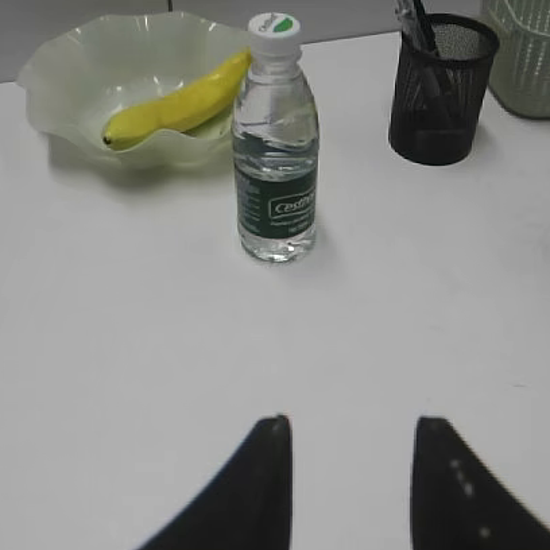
1. Does the pen holder measure wider than 13 cm across?
no
2. Of the pen holder and the bottle, which lies nearer to the camera?
bottle
3. Length of the pen holder (longest side) in centimeters? Roughly is fine.
12
